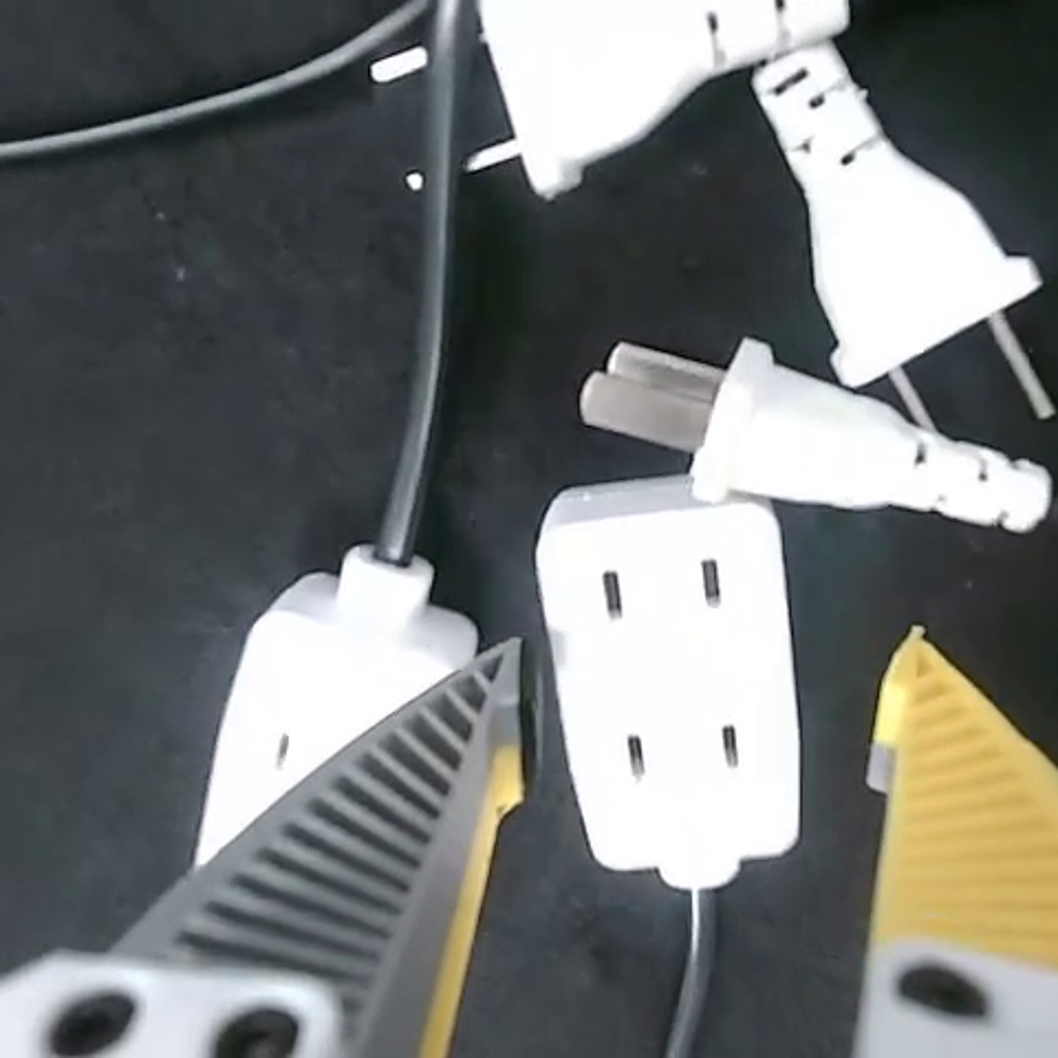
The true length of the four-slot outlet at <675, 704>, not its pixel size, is 55 mm.
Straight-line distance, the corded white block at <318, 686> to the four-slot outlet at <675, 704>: 46 mm.
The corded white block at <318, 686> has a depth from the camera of 129 mm.
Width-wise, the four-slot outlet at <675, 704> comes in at 29 mm.
